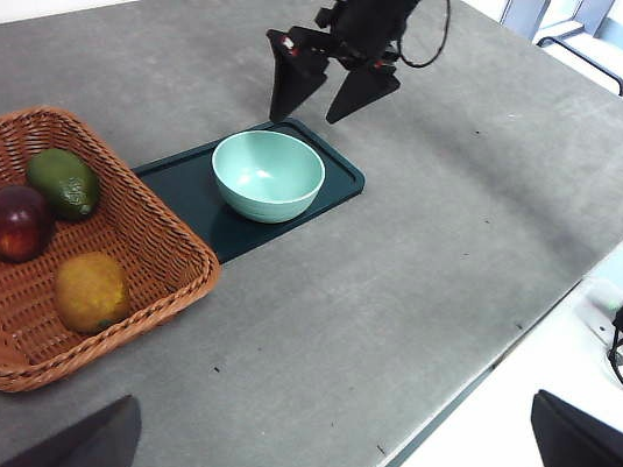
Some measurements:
[request] What lateral offset do the fingertips have to make up to be aligned with the dark purple fruit at (15, 221) (cm)?
[reply] Left 27.4 centimeters.
[request] Approach-axis distance from fingertips to the yellowish fruit at (91, 294), please. Report lengths in cm.
[reply] 29.0 centimeters.
[request] The basket at (179, 252) within 65 centimeters of the fingers' ends?
[reply] Yep.
[request] How far do I need to slide sideways to line up with the yellowish fruit at (91, 294) (cm)?
[reply] Left 19.9 centimeters.
[request] 54 centimeters forward along the gripper axis — would that still leave it short of the dark purple fruit at (15, 221)?
[reply] Nope.
